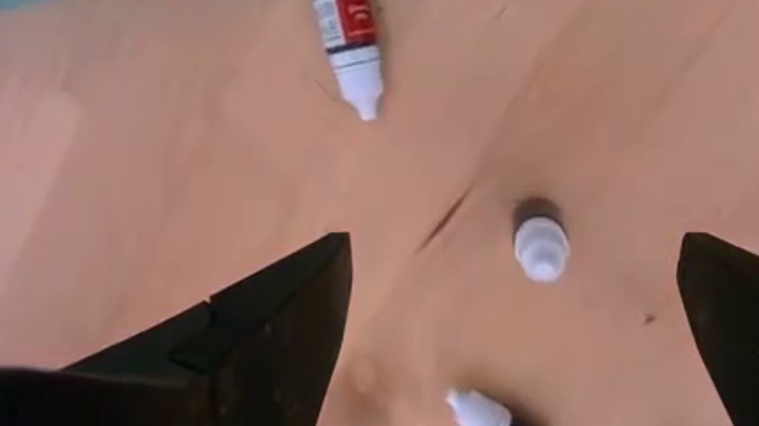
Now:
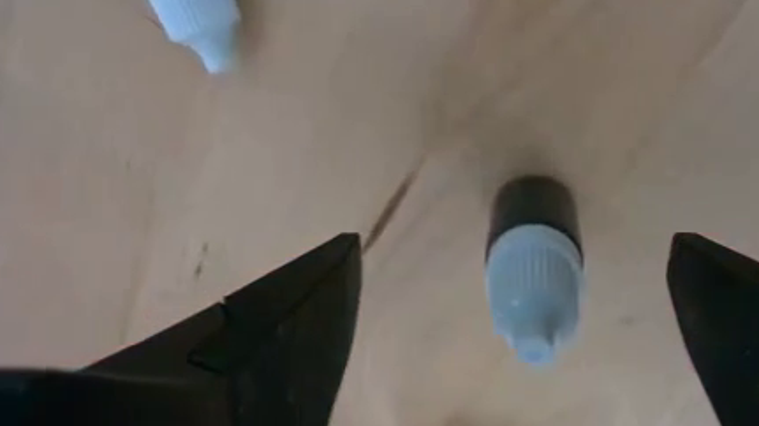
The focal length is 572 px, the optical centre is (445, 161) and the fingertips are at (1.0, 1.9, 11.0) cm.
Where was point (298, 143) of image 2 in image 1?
[399, 169]
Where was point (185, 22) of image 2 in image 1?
[356, 91]
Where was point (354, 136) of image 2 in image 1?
[434, 167]
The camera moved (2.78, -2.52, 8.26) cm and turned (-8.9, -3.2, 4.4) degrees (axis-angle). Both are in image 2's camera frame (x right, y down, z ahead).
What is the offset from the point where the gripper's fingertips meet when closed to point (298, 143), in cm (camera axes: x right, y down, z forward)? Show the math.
Same point in image 1: (399, 169)
Lens distortion: small
With the camera's turn undone = (399, 169) rotated by (8.9, 3.2, -4.4) degrees = (428, 82)
Shift in x = 428 − 298 = 130 px
Pixels from centre = 428 − 445 = -17 px
Depth = (focal length × move right − pixels from centre × move ahead) / shift = (572 × 2.78 − (-17) × 8.26) / 130 = (1590.16 − (-140.42)) / 130 = 1730.58 / 130 = 13.3 cm
Right of the camera = (x − centre x) × depth / focal length = (298 − 445) × 13.3 / 572 = -3.4 cm
Down from the camera = (y − centre y) × depth / focal length = (143 − 161) × 13.3 / 572 = -0.4 cm
From the fingertips = (right, down, depth) − fingertips = (-3.4, -0.4, 13.3) − (1.0, 1.9, 11.0) = (-4.4, -2.3, 2.3) cm
Is that point where the fingertips would close? no
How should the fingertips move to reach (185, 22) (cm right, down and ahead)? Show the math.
Same point in image 1: (356, 91)
Lens distortion: small
With the camera's turn undone = (356, 91) rotated by (8.9, 3.2, -4.4) degrees = (378, 5)
Shift in x = 378 − 185 = 193 px
Pixels from centre = 378 − 445 = -67 px
Depth = (focal length × move right − pixels from centre × move ahead) / shift = (572 × 2.78 − (-67) × 8.26) / 193 = (1590.16 − (-553.42)) / 193 = 2143.58 / 193 = 11.1 cm
Right of the camera = (x − centre x) × depth / focal length = (185 − 445) × 11.1 / 572 = -5.0 cm
Down from the camera = (y − centre y) × depth / focal length = (22 − 161) × 11.1 / 572 = -2.7 cm
From the fingertips = (right, down, depth) − fingertips = (-5.0, -2.7, 11.1) − (1.0, 1.9, 11.0) = (-6.0, -4.6, 0.1) cm
Is that point where the fingertips would close? no
